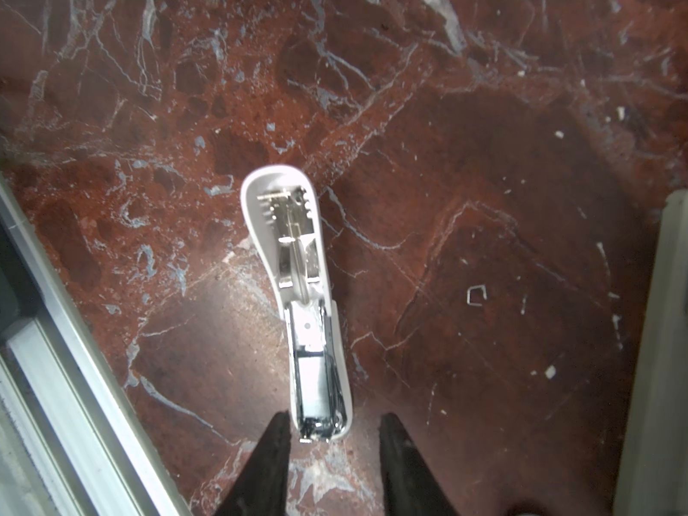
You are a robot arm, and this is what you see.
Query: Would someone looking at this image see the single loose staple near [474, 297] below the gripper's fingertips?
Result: No.
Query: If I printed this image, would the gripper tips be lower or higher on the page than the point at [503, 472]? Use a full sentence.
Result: In the image, the gripper tips appear higher than the point at [503, 472].
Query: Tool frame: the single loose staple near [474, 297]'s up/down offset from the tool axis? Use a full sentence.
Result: Seen from the wrist camera, the single loose staple near [474, 297] sits off the gripper axis vertically, at 1.4cm up.
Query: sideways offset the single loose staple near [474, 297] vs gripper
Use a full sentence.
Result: I need to move sideways to line up with the single loose staple near [474, 297], and the move is 6.7cm to the right.
